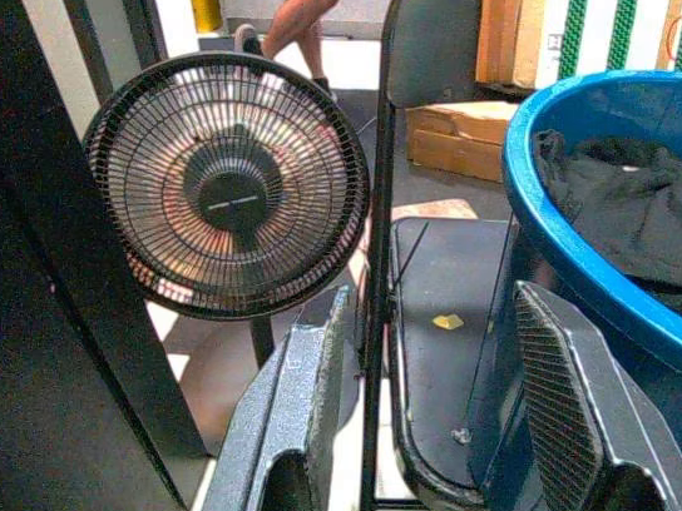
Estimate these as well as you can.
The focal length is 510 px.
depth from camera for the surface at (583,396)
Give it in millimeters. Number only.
75
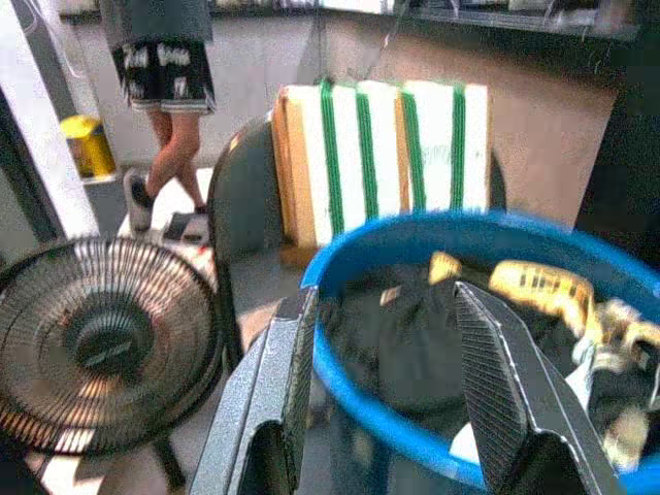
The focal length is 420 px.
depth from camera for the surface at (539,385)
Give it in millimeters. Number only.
72
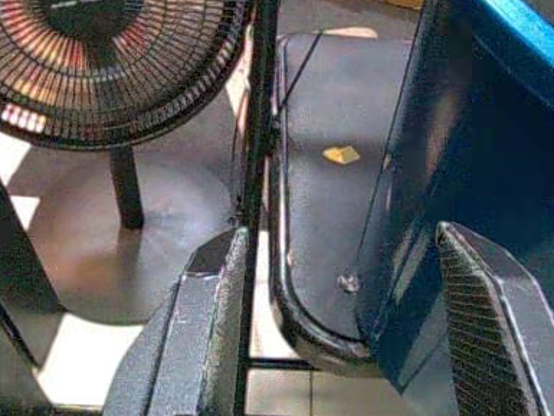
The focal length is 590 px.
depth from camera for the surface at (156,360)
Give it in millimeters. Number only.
78
